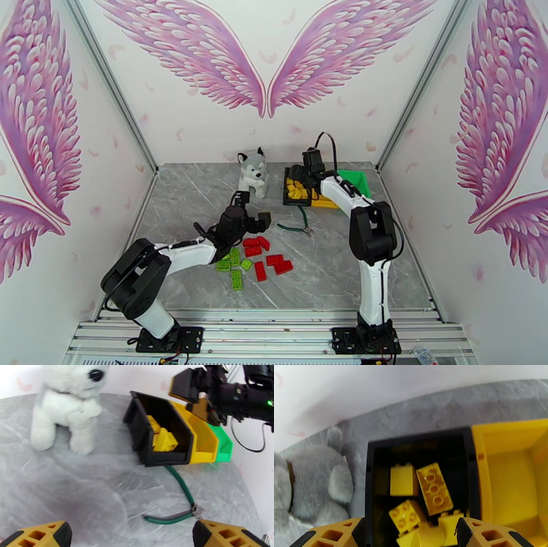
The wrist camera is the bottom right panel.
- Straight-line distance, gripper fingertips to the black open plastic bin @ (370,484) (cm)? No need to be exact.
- about 8 cm
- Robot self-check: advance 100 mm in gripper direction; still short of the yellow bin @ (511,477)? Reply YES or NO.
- NO
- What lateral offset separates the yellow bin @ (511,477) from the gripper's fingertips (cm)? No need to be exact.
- right: 14 cm
